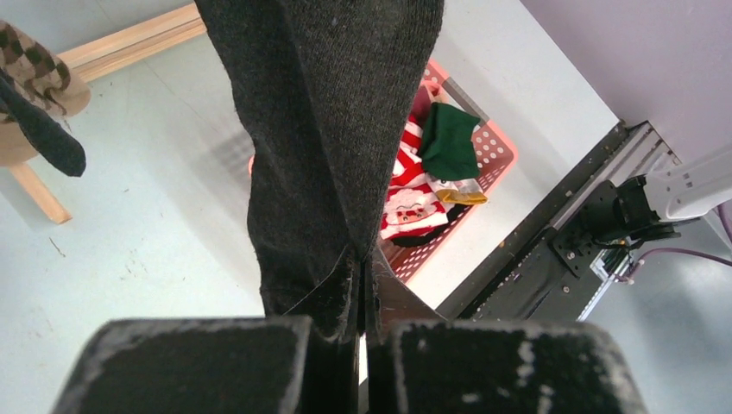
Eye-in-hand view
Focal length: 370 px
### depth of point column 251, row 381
0.03 metres

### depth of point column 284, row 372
0.03 metres

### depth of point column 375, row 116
0.11 metres

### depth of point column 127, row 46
0.42 metres

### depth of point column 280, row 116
0.14 metres

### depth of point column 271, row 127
0.14 metres

